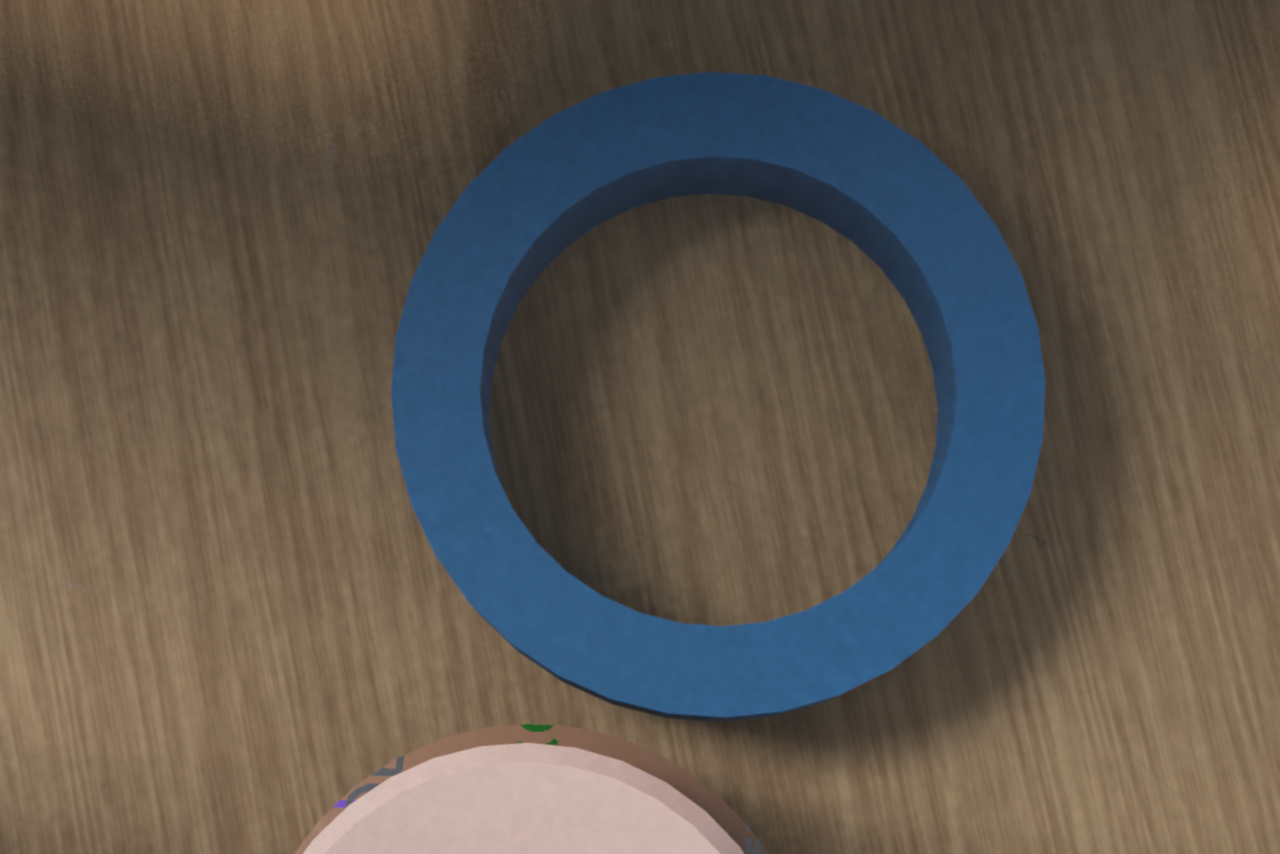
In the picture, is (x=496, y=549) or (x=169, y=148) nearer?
(x=496, y=549)

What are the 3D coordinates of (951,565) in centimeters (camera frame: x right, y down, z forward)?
(4.9, 2.2, 37.0)

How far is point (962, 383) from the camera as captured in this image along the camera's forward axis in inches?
14.74

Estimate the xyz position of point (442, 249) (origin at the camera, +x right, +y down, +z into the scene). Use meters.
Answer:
(-0.032, -0.029, 0.377)

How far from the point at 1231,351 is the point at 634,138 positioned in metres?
0.109

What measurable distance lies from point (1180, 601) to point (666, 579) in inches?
3.39

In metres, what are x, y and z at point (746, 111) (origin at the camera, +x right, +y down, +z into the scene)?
(0.017, -0.051, 0.381)

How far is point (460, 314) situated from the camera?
0.376 metres

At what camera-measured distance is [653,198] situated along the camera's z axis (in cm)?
40.1

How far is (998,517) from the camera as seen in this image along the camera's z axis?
371 mm

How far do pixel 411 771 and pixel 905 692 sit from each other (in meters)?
0.158

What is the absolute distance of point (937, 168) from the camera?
14.95 inches

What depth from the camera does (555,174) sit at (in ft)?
1.245

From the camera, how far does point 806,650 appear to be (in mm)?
368

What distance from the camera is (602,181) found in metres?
0.379

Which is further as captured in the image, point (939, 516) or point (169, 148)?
point (169, 148)

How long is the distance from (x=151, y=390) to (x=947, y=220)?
0.137 metres

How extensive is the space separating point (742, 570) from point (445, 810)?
0.153 m

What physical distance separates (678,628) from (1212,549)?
0.095 m

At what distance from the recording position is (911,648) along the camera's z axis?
368 millimetres
